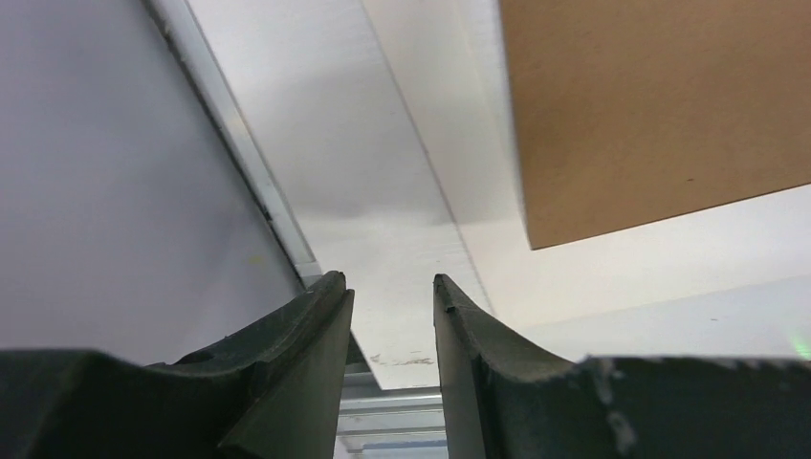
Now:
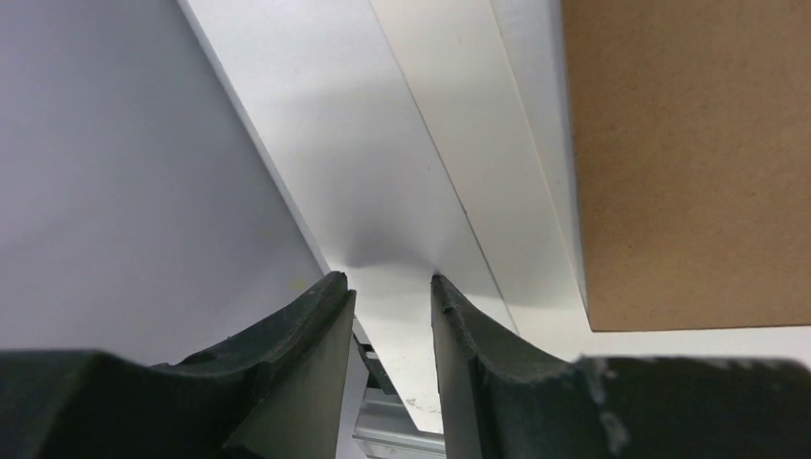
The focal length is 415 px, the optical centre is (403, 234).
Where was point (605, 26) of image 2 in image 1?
out of view
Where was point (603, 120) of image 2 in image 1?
[531, 61]
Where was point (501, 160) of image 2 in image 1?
[455, 101]
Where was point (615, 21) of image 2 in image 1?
out of view
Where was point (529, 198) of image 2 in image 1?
[477, 133]
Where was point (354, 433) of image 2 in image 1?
hidden
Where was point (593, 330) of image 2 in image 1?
[532, 248]
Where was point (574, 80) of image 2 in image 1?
[508, 29]
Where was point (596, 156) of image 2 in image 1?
[526, 91]
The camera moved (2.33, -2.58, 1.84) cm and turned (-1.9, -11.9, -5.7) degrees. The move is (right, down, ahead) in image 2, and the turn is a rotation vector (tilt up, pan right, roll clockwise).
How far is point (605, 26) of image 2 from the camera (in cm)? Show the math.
Same point in image 1: out of view, so can't triangulate
Depth by eye ≈ 8.4 cm
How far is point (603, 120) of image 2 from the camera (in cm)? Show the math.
Same point in image 1: (531, 61)
Lens distortion: small
Corrected for the turn = (531, 61) rotated by (1.9, 11.9, 5.7) degrees = (656, 46)
Shift in y = 46 - 120 = -74 px
Pixels from centre = 46 - 234 = -188 px
Depth = (focal length * move down - pixels from centre * move ahead) / shift = (415 * (-2.58) - (-188) * 1.84) / (-74) = (-1070.7 - (-345.92)) / (-74) = -724.78 / (-74) = 9.8 cm
